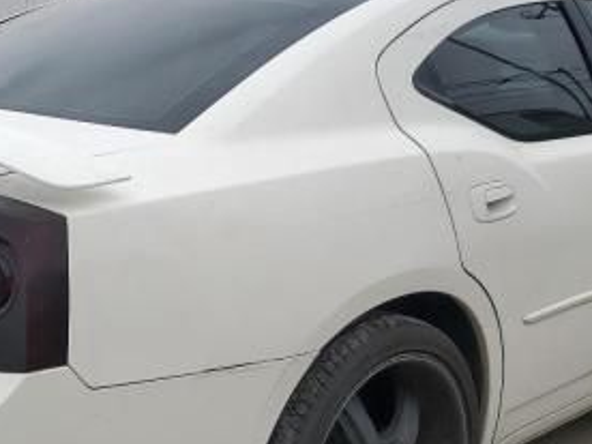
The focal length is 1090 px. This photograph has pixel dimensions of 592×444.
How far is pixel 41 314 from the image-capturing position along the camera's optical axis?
5.51 ft

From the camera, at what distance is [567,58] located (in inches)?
121

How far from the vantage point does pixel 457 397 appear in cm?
246

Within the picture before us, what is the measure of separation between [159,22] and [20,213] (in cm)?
108

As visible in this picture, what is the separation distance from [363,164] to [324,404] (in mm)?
501

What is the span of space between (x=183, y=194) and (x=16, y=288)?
363mm

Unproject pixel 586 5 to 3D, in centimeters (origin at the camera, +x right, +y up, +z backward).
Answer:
(83, 61, -325)

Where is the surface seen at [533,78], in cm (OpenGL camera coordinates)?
(61, 36, -290)

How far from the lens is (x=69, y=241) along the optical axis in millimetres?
1725

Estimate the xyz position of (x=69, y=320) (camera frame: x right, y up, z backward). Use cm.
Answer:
(-36, -16, -170)

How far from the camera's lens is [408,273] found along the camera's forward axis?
7.41 ft

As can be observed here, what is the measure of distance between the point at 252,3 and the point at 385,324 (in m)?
0.91

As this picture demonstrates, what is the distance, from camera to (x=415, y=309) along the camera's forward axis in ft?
8.04

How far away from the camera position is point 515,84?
2824mm

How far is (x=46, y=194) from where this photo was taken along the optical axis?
5.79 feet

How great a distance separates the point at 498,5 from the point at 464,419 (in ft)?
3.50

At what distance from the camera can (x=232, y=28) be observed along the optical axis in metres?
2.54
